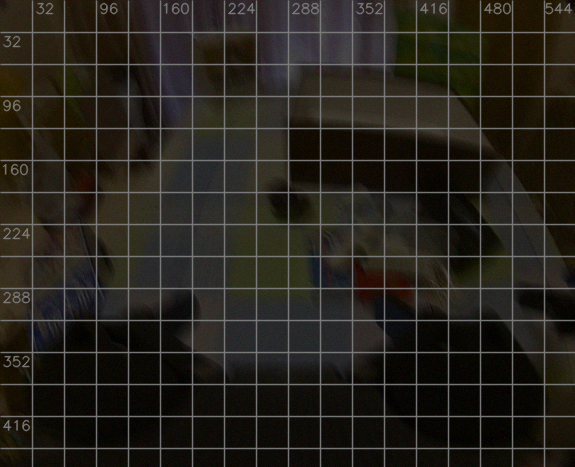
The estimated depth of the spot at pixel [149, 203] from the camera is 427 millimeters.
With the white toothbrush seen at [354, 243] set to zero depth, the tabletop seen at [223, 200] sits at 111 millimeters.
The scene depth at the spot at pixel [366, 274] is 308 millimeters.
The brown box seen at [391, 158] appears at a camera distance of 359 millimeters.
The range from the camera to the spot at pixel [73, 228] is 476 millimeters.
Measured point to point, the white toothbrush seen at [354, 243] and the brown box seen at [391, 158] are 147 millimeters apart.
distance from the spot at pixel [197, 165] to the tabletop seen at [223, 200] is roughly 119 millimeters
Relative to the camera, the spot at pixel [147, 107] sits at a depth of 1419 millimeters.
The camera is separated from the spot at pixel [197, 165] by 482 millimeters.
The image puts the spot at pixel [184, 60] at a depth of 1264 millimeters.
